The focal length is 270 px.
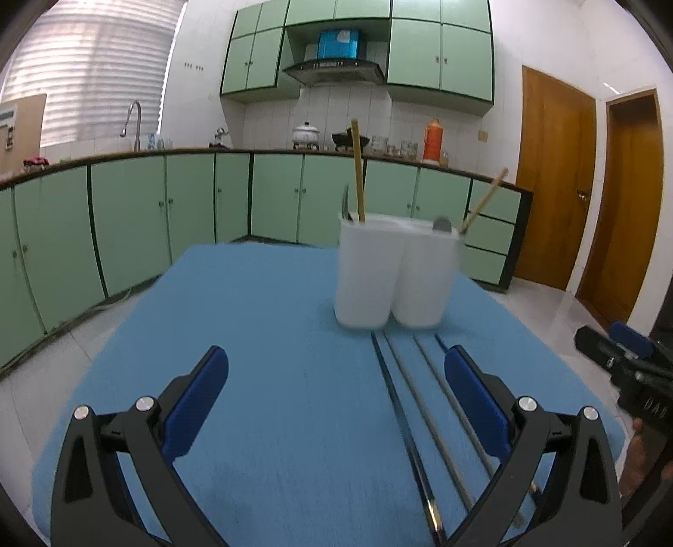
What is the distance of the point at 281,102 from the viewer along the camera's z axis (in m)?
2.24

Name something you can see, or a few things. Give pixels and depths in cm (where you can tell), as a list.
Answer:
- wooden-handled utensil (357, 171)
- white two-compartment utensil holder (391, 274): 29.2 cm
- blue mat (270, 360): 24.2 cm

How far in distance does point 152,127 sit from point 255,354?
213.1 cm

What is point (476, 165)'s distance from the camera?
6.300ft

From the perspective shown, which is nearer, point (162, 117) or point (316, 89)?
point (162, 117)

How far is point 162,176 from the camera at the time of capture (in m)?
1.18

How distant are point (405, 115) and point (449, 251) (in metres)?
2.21

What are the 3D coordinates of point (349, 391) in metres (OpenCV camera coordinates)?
(0.011, 0.103, 0.215)

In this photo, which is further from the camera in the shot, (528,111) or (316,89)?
(316,89)

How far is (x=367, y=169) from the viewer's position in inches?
67.89

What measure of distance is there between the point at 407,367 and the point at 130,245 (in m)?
1.47

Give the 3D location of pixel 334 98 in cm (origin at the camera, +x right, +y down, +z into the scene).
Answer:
(-1.8, -163.9, 209.0)

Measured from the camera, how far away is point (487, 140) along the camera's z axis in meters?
1.80

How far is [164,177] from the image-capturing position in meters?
1.20

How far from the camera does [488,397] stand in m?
0.07

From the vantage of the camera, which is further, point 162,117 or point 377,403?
point 162,117

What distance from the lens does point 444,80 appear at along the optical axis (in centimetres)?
138.7

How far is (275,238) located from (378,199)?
920 mm
